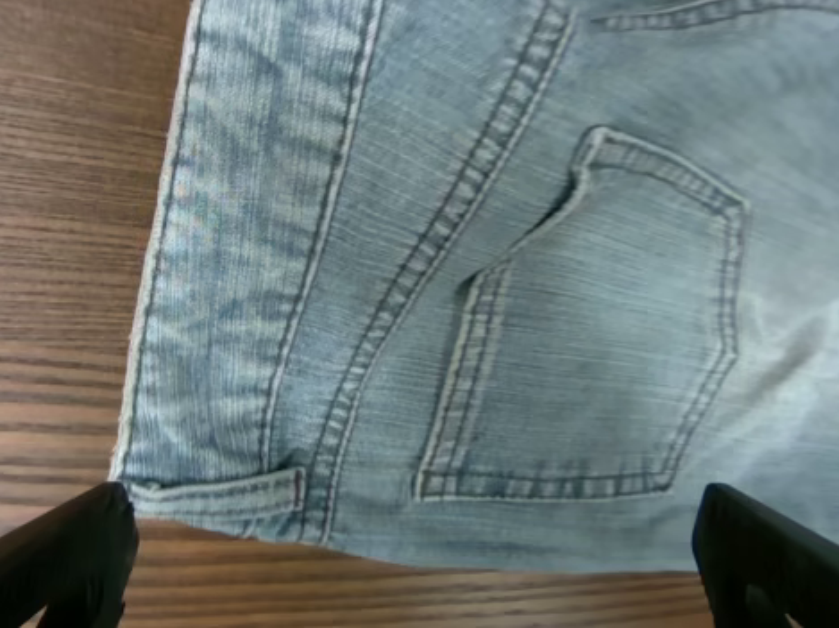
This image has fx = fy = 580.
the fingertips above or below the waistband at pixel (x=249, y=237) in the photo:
below
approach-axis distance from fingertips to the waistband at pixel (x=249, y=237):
6.3 centimetres
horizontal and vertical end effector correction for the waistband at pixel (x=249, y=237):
left: 4.0 centimetres and up: 2.6 centimetres
